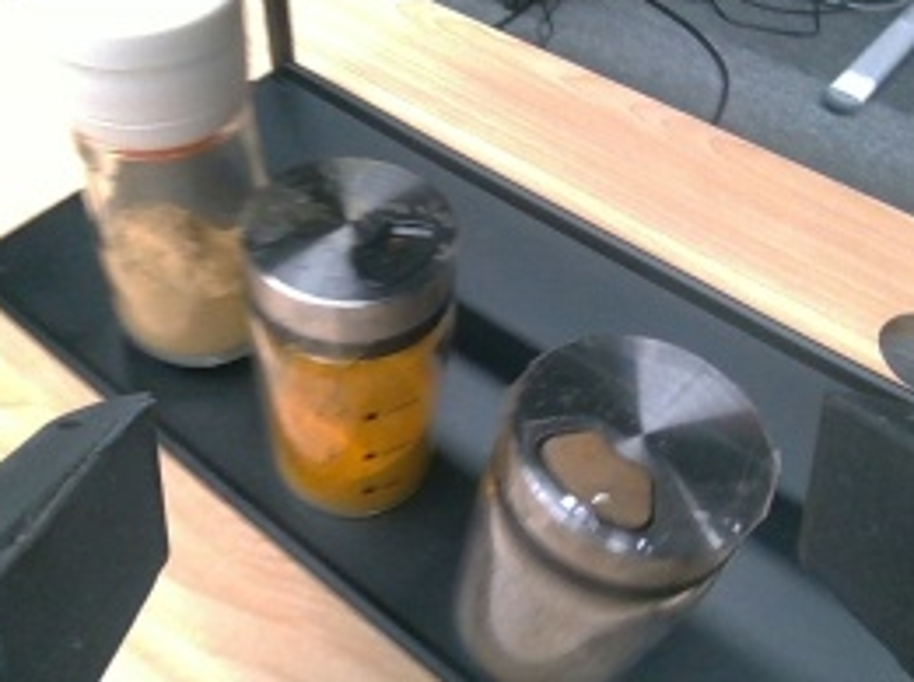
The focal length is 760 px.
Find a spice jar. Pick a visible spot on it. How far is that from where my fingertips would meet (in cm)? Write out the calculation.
Where the fingertips would meet: at (469, 420), depth ≈ 11.2 cm
Spice jar: at (351, 229), depth ≈ 18.8 cm
Ahead = object depth - fingertip depth = 18.8 - 11.2 = 7.6 cm
Right of the fingertips ≈ -2.3 cm
Down from the fingertips ≈ -4.3 cm
Distance = √(ahead² + right² + down²) = √(7.6² + (-2.3)² + (-4.3)²) = 9.0 cm
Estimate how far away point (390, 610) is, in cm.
23.8
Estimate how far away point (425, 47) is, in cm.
45.3
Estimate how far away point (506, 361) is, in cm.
30.0
